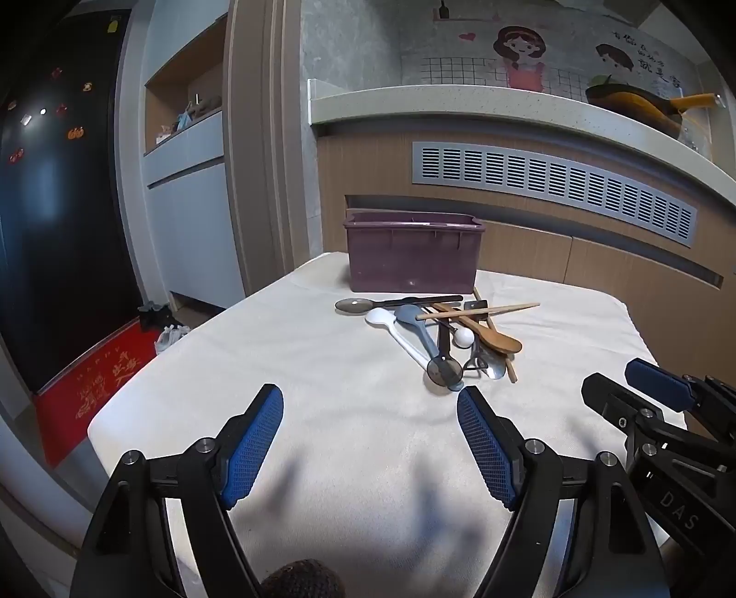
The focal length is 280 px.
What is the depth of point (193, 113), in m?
0.894
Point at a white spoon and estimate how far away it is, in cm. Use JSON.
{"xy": [379, 316], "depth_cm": 33.6}
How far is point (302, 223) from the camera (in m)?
0.514
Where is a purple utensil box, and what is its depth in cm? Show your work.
Pixel: (399, 252)
Endpoints: (348, 251), (478, 253)
Span in pixels = √((478 − 348)² + (253 − 251)²) = 130 px
Real span ≈ 18.0 cm
Depth = focal length × real span / span in pixels = 280 × 18.0 / 130 = 38.8 cm
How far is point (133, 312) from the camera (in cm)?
127.4
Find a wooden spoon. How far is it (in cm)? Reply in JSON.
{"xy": [507, 345], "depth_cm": 26.4}
